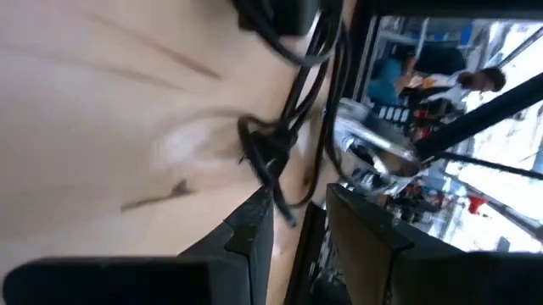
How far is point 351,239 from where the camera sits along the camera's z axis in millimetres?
80

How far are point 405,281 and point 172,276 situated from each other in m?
0.046

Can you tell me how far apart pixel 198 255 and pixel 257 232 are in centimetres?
1.7

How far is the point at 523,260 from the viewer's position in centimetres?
3.5

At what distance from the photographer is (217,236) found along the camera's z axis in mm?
65

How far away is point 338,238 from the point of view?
90mm

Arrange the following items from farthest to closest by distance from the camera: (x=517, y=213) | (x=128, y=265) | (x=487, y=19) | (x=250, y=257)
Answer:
(x=517, y=213) > (x=487, y=19) > (x=250, y=257) > (x=128, y=265)

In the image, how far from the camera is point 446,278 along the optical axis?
44mm

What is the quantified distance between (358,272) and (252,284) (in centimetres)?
3.0

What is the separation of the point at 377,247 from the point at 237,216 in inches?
1.43

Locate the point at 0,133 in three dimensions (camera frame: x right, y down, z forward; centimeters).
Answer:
(-7.2, -0.5, 7.3)

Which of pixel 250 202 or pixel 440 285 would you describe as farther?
pixel 250 202

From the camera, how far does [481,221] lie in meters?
2.403

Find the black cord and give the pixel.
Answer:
(284, 203)

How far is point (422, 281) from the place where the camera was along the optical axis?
0.164 ft

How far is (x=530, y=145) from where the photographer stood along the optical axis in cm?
232.0

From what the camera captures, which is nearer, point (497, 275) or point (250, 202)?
point (497, 275)

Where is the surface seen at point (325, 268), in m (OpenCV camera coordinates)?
(0.064, 0.139, 0.331)
